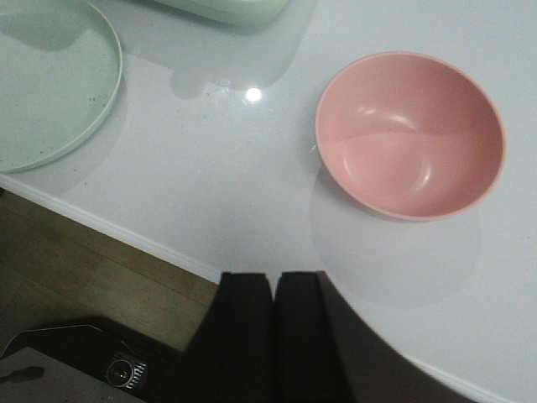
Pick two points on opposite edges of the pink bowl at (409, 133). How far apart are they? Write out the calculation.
True size ≈ 13.3 cm
Edges: (343, 70), (475, 202)
Size in pixels = √((475 − 343)² + (202 − 70)²) = 187 px
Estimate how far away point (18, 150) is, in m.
0.34
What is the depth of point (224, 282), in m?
0.10
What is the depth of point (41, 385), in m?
0.76
